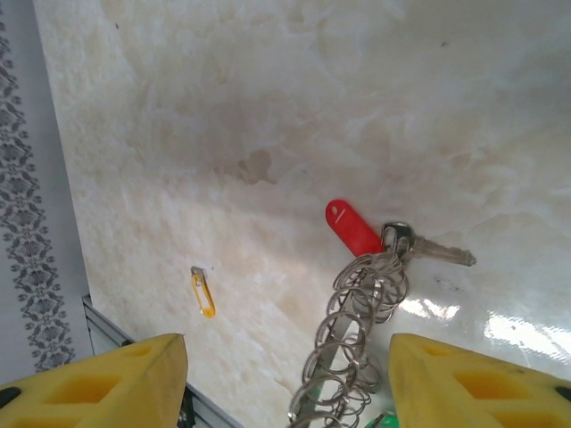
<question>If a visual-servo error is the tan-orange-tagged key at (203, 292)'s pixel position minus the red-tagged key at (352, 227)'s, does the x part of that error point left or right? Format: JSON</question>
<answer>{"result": "left"}</answer>
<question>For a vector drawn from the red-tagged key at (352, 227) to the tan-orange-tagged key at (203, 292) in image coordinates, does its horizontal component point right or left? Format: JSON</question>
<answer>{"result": "left"}</answer>
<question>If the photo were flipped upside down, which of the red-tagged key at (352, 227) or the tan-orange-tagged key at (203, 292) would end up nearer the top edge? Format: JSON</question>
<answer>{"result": "the tan-orange-tagged key"}</answer>
